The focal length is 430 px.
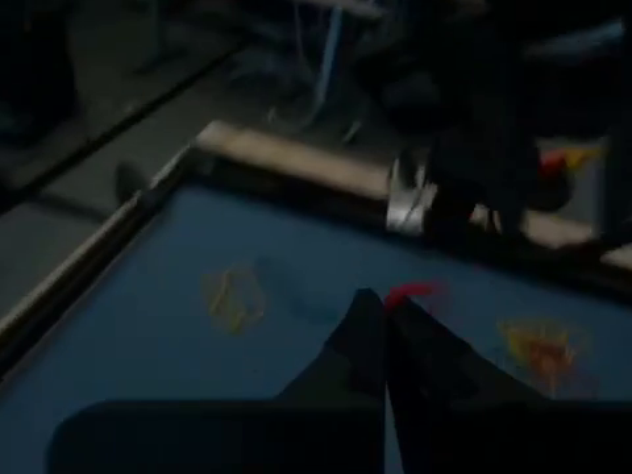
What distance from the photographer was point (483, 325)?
18.92 inches

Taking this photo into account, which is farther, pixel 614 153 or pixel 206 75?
pixel 206 75

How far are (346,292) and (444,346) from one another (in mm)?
416

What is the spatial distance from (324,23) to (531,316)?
2920 mm

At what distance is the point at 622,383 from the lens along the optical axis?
1.466 ft

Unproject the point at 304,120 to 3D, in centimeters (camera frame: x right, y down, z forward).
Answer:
(-7.0, -78.1, 288.3)

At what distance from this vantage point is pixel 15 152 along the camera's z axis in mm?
1994

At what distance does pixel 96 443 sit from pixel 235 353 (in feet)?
1.240

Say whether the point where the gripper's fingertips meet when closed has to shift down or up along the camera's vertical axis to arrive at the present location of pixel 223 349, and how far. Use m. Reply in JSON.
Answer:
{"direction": "down", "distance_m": 0.084}

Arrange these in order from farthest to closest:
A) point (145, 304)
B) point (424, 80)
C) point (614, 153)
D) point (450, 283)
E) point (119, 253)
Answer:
point (450, 283)
point (119, 253)
point (145, 304)
point (424, 80)
point (614, 153)

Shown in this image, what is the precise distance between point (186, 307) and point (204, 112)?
247.3 cm

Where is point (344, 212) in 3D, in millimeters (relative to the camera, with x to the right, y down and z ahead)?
(40, -33, 589)

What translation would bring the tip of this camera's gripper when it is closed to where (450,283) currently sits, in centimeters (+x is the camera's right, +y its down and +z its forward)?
(15.3, 3.9, 42.2)

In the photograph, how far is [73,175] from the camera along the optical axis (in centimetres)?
195.2

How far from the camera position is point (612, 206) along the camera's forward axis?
0.119 metres

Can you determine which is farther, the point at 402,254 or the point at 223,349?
the point at 402,254

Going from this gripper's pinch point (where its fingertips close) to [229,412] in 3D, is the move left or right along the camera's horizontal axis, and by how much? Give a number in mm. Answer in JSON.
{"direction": "left", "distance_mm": 26}

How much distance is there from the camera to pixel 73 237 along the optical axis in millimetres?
1622

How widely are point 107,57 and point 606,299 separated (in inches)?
130.15

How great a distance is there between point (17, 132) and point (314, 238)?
6.551 feet

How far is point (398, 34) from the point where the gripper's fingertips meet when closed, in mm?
127

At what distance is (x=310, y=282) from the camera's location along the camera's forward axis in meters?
0.490

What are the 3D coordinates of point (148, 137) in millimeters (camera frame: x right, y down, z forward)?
(-884, -527, 2337)

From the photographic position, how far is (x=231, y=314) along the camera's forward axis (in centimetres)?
43.5

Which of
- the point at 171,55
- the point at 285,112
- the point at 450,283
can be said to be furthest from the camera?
the point at 171,55

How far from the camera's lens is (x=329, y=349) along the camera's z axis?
2.93 inches

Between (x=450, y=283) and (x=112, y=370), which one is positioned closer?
(x=112, y=370)
